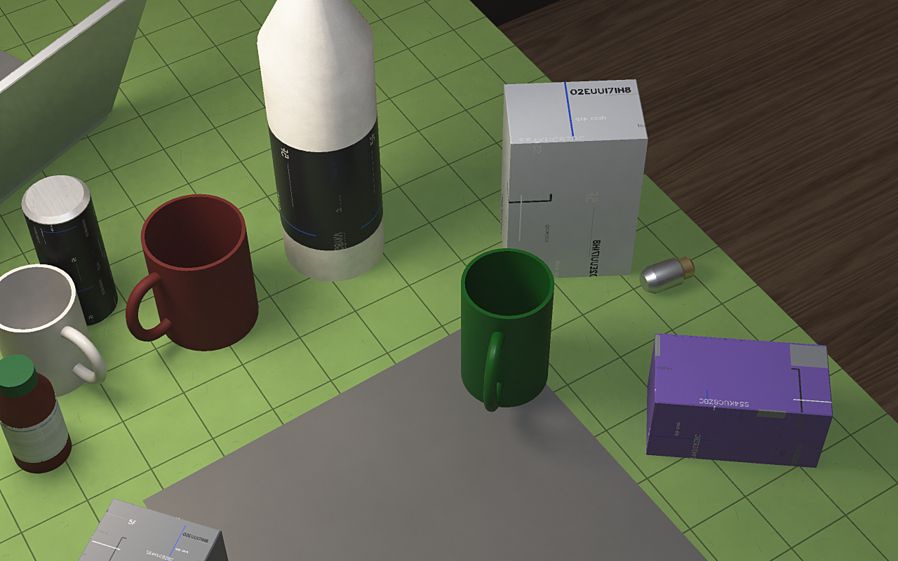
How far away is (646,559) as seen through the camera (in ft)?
3.615

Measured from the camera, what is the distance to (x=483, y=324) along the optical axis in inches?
44.17

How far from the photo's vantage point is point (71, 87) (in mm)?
1265

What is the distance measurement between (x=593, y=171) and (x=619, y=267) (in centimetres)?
12.1

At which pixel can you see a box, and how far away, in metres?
(573, 174), 1.187 metres

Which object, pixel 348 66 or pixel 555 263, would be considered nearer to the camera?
pixel 348 66

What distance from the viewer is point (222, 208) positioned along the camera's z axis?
1213 millimetres

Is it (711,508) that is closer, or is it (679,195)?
(711,508)

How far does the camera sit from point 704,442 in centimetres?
114.3

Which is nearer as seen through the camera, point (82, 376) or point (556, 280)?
point (82, 376)

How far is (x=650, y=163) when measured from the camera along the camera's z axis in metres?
2.515

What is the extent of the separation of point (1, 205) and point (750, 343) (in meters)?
0.675

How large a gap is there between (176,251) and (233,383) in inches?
4.93

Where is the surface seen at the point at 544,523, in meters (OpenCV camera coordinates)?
(0.072, 0.183, 1.122)

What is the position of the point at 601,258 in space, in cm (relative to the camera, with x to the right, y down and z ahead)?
(12.9, -1.9, 126.6)

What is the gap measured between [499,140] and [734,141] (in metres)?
1.239

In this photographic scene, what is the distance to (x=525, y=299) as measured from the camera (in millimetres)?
1190

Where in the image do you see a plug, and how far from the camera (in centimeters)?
(666, 274), 125.6 centimeters

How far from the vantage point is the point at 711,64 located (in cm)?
267.9
